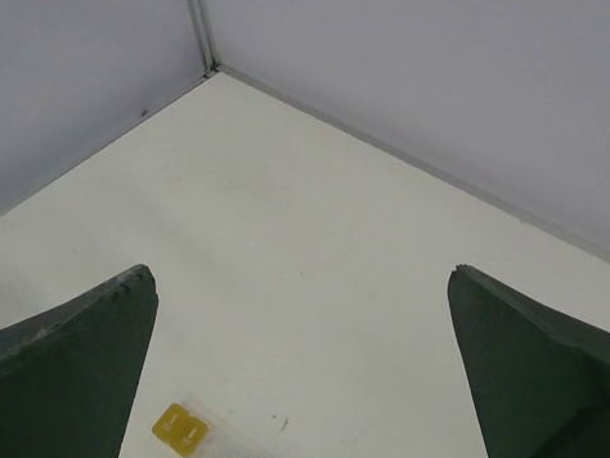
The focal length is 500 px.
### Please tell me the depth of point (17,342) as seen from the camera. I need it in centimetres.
8.6 centimetres

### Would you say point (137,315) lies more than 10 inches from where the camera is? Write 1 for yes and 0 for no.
0

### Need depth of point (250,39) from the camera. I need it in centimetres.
99.1 centimetres

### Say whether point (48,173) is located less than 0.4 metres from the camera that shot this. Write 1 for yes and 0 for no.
0

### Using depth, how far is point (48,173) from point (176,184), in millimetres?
293 millimetres

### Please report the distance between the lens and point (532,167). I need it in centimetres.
73.8 centimetres

